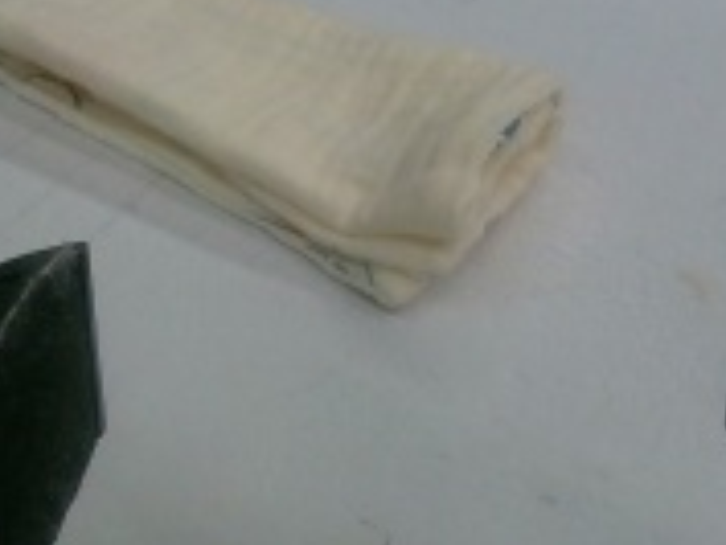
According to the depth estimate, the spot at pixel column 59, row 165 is 0.221 m from the camera.
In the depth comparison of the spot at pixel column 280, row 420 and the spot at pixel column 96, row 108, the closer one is the spot at pixel column 280, row 420.
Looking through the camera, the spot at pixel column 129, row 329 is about 0.186 m away.
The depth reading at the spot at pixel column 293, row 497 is 0.162 m.
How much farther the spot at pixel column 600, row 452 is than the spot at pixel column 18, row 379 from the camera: 0.092 m.
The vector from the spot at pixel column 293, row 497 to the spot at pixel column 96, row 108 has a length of 0.120 m.
